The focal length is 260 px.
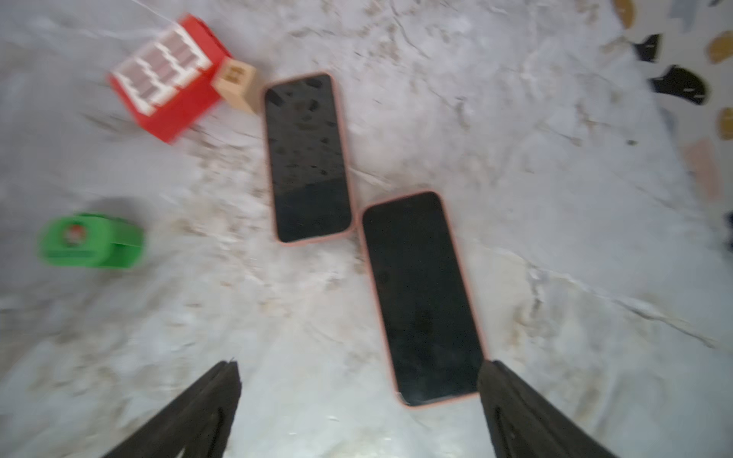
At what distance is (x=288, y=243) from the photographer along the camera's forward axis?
8.53 inches

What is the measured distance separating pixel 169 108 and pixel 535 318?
35.3 centimetres

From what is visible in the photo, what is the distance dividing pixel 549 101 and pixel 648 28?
0.162 m

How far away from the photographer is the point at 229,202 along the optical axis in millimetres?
237

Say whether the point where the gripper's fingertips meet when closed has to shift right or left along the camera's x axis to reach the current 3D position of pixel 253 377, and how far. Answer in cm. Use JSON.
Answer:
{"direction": "left", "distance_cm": 8.7}

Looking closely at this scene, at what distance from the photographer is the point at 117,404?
0.211m

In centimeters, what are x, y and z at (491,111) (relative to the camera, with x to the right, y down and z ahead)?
(12.0, -10.0, 23.7)

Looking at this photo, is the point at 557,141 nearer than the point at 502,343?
No

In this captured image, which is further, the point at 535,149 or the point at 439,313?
the point at 535,149

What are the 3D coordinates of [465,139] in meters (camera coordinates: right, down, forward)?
(0.095, -0.075, 0.234)

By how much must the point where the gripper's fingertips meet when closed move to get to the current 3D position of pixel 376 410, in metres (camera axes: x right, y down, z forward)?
(0.011, 0.080, 0.101)

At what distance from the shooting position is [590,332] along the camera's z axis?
0.197 m

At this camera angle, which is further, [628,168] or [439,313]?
[628,168]

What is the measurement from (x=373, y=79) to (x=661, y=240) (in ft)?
0.901

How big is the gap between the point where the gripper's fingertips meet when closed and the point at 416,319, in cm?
11.3

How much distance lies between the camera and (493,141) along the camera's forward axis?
0.758 ft

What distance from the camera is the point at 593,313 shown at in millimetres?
200

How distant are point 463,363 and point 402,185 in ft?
0.462

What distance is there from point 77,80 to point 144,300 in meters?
0.242

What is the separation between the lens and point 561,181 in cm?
22.0

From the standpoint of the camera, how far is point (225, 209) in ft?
0.775

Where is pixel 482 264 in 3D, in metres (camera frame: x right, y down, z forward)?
(0.101, 0.028, 0.213)

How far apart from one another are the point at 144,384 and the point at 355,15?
37.3 centimetres

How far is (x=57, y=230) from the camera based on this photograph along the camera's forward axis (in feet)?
0.682

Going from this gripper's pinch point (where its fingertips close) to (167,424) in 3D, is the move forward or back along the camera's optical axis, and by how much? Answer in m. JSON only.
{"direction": "back", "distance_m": 0.030}
